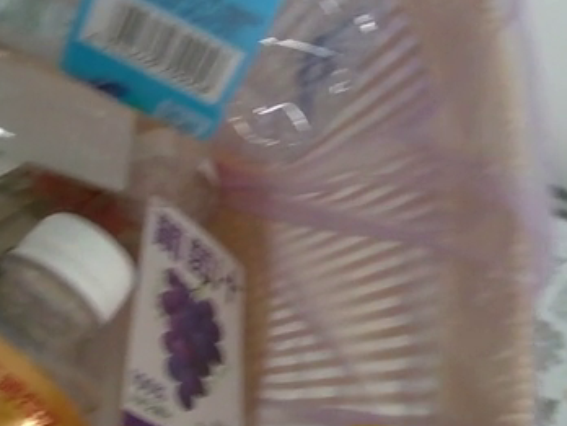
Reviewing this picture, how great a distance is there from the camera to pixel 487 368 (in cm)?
13.3

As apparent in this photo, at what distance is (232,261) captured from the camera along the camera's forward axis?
0.235 meters

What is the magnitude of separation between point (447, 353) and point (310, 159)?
0.075 m

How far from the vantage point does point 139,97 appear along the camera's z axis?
146 mm

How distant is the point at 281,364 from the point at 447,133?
9.2 cm

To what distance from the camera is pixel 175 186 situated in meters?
0.217

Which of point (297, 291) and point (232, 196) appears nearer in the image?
point (297, 291)

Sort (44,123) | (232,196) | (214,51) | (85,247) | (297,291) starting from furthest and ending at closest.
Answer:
(232,196)
(297,291)
(44,123)
(85,247)
(214,51)

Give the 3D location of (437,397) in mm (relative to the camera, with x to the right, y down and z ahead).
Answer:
(32, 39, 139)

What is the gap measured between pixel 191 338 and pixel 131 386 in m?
0.035

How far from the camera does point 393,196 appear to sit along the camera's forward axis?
16.5cm

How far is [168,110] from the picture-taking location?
147 millimetres

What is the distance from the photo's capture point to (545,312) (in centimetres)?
57.4

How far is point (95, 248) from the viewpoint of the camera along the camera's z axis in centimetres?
15.7

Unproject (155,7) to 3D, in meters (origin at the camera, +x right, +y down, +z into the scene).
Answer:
(-0.026, -0.042, 0.130)

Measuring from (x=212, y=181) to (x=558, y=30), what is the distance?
329 millimetres

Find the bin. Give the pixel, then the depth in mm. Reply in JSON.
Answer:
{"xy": [416, 239], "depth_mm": 157}
